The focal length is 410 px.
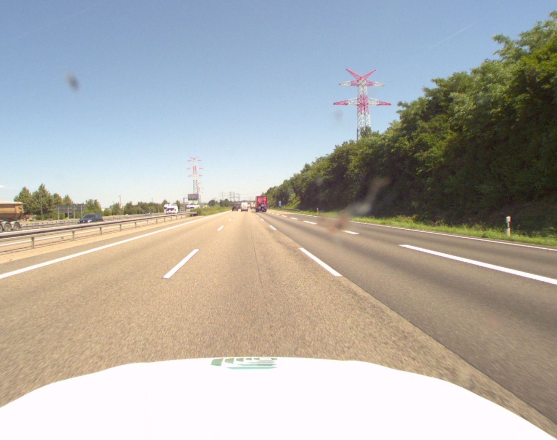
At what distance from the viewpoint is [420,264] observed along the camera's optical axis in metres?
10.8

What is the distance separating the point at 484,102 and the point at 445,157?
8.22m

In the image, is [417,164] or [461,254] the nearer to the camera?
[461,254]

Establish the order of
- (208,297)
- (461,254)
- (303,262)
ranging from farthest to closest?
(461,254) → (303,262) → (208,297)

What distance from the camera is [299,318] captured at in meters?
5.70

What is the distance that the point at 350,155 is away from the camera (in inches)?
2476

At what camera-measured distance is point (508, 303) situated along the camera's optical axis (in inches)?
260

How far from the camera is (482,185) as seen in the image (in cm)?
2470

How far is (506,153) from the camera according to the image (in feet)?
81.6

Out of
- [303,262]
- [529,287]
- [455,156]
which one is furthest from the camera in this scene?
[455,156]

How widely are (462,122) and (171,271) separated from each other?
26632 mm

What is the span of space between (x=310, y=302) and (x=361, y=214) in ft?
131

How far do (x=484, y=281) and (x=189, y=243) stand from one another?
40.2 feet

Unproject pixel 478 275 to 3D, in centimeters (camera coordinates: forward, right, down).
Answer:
(905, 408, 112)

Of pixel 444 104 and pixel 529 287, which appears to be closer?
pixel 529 287

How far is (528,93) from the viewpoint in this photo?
73.6 ft

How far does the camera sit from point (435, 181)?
32742 millimetres

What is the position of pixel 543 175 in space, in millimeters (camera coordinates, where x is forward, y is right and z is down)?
(21444, 12819, -2191)

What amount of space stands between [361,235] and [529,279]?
12329 mm

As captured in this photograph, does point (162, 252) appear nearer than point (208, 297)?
No

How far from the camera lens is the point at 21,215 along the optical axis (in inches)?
1386

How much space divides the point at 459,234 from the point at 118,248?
49.7 ft

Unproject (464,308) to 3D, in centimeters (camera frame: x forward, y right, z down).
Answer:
(631, 265, 125)
